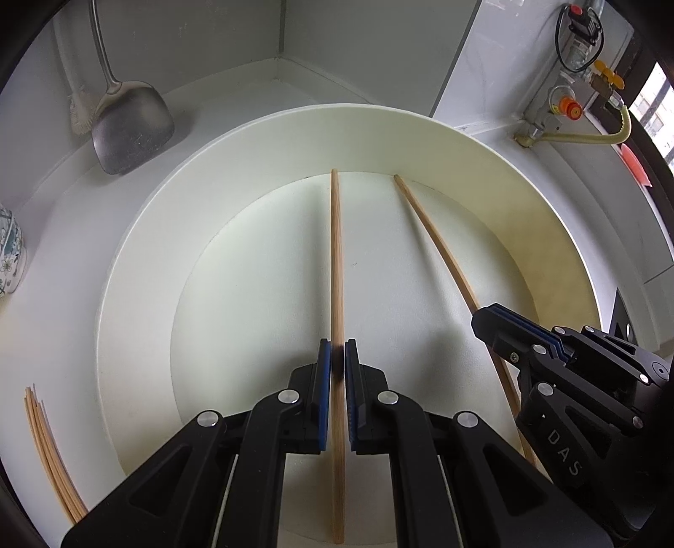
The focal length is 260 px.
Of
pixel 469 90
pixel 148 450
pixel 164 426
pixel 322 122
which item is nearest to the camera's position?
pixel 148 450

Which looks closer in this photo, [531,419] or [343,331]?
[531,419]

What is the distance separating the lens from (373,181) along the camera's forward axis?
0.187 metres

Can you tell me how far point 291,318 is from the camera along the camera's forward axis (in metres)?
0.142

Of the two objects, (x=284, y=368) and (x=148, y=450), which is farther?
(x=284, y=368)

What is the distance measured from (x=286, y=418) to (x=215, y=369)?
75 mm

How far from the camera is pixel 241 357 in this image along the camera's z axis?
13.1 centimetres

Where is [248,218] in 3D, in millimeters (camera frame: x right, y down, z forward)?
(-59, -42, 162)

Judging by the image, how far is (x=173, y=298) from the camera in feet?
0.429

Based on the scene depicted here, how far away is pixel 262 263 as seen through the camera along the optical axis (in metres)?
0.152

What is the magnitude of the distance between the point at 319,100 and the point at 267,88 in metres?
0.091

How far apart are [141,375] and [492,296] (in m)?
0.224

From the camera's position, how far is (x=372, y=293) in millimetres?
153

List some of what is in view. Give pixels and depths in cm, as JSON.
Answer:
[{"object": "cream basin", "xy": [139, 235], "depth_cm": 9.5}]

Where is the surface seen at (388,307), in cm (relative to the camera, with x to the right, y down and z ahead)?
(3.1, 1.6, 15.1)

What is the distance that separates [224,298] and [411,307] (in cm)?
11.2

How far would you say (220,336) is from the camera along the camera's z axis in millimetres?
133

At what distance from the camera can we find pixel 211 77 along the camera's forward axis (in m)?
0.233
